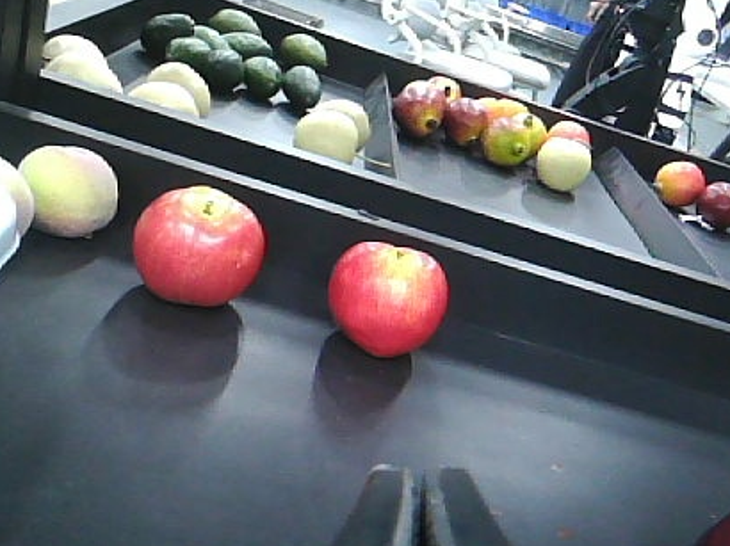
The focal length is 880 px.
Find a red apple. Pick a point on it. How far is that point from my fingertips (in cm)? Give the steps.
Where the fingertips would meet: at (419, 532), depth ≈ 12.0 cm
Red apple: at (198, 239), depth ≈ 66.1 cm
Ahead = object depth − fingertip depth = 66.1 − 12.0 = 54.1 cm
Right of the fingertips ≈ -16.5 cm
Down from the fingertips ≈ -8.5 cm
Distance = √(ahead² + right² + down²) = √(54.1² + (-16.5)² + (-8.5)²) = 57.2 cm
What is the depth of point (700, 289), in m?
0.950
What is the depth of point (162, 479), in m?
0.519
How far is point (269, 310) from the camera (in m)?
0.748
